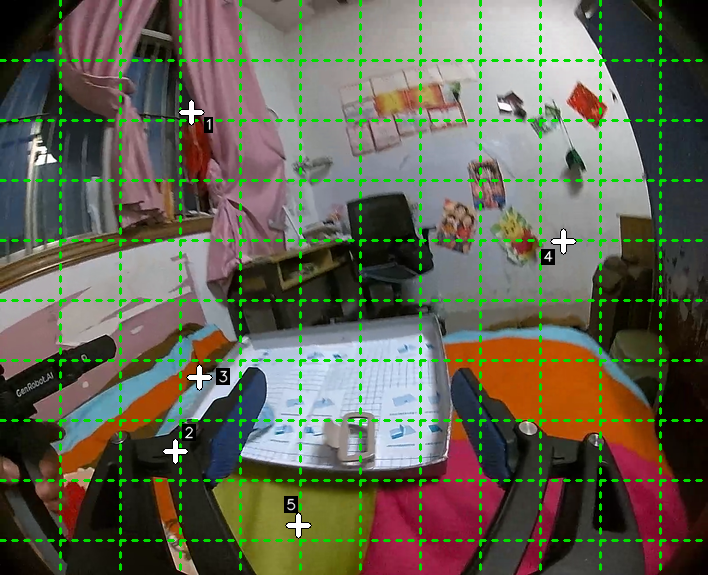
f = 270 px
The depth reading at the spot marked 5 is 19.4 cm.
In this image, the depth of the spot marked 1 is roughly 105.4 cm.
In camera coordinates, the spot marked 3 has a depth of 75.0 cm.
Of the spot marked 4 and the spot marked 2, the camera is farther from the spot marked 4.
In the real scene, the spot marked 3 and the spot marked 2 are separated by 85.3 cm, point to point.
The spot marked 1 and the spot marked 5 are 177.3 cm apart.
